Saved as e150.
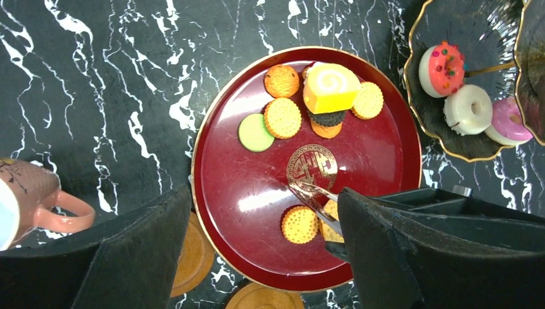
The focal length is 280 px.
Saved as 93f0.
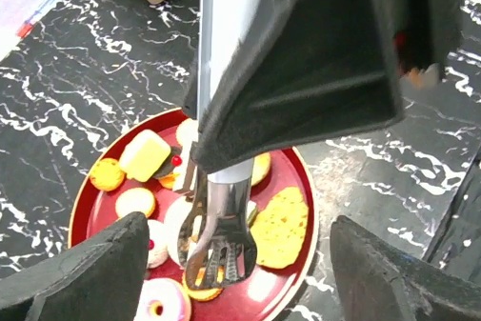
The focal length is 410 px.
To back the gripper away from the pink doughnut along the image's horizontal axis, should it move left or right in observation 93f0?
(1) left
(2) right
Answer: 2
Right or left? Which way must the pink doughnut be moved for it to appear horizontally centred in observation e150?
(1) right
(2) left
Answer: 2
